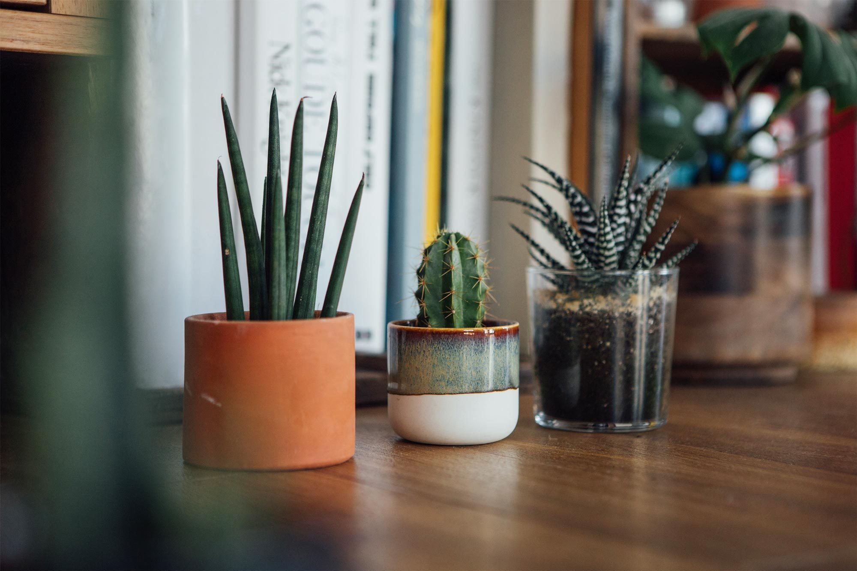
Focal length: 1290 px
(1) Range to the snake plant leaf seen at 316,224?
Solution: approx. 25.3 in
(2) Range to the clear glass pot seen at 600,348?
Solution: approx. 27.9 in
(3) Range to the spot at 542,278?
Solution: approx. 28.8 in
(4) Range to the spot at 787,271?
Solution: approx. 35.5 in
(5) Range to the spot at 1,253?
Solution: approx. 28.0 in
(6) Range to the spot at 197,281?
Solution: approx. 28.2 in
